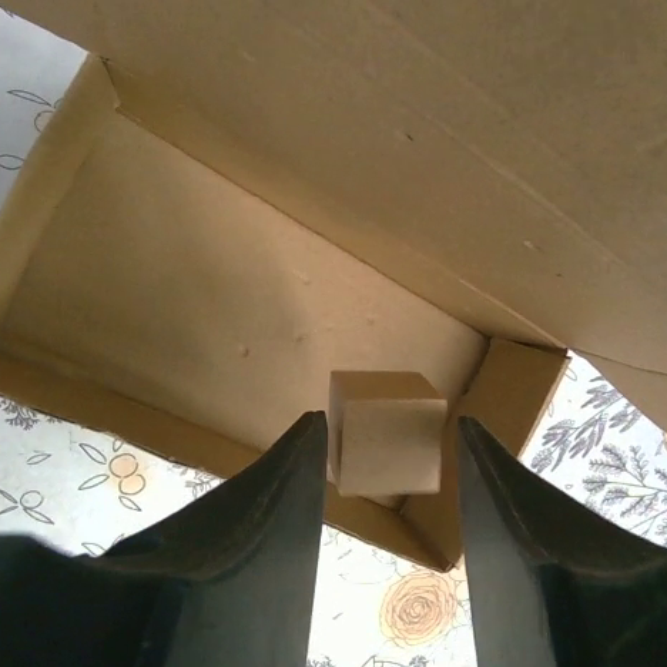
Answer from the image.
I need to know whether the box located at [579, 177] is less than 3.6 cm from the hand's fingertips.
no
How far off are the gripper fingertips from the small brown block, in centimetres?
1.0 cm
